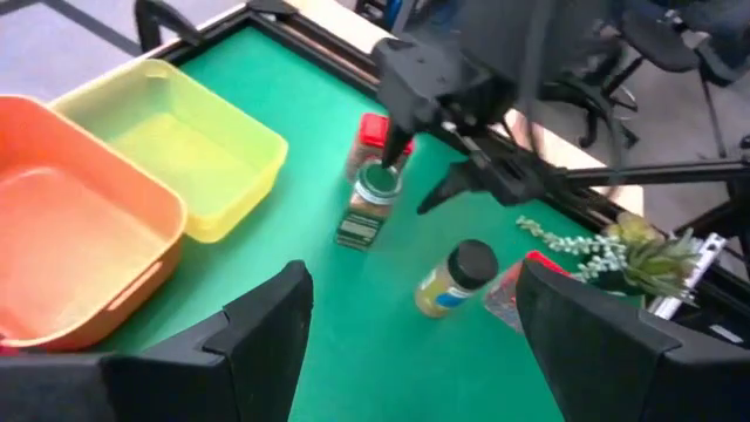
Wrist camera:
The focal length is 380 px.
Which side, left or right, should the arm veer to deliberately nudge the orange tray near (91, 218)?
Left.
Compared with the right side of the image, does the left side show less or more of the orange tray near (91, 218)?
More.
